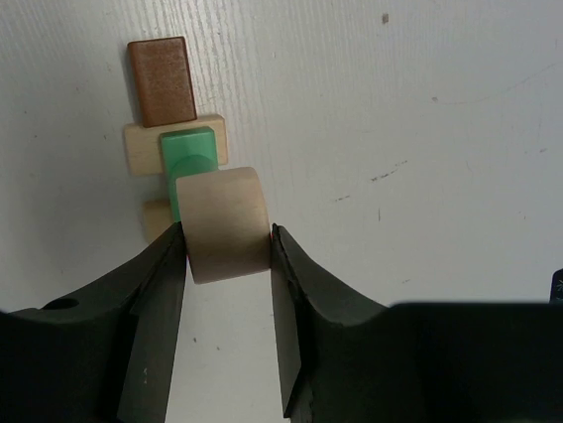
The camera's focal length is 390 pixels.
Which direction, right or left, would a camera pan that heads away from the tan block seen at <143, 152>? right
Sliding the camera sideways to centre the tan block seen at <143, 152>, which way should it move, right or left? left
